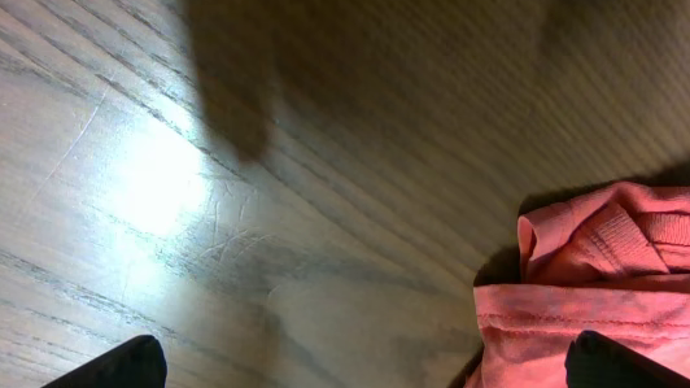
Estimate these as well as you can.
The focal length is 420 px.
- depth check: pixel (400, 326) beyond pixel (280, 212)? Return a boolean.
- True
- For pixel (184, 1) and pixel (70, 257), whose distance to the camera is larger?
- Pixel (70, 257).
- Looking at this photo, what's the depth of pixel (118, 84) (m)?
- 0.127 metres.
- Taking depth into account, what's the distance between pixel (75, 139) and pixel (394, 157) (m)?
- 0.101 metres.
